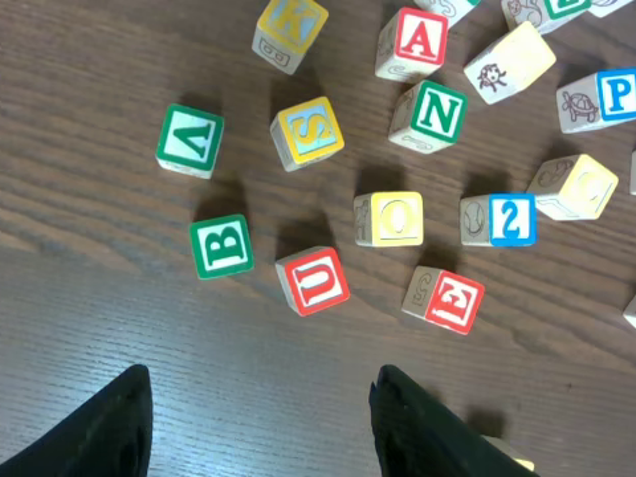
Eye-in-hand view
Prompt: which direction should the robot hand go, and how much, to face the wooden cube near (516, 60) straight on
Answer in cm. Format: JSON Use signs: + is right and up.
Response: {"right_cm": 14.8, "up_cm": 5.7}

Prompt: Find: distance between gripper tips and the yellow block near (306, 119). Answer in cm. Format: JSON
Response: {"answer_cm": 16.9}

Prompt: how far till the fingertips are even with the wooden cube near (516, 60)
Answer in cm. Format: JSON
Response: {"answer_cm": 19.5}

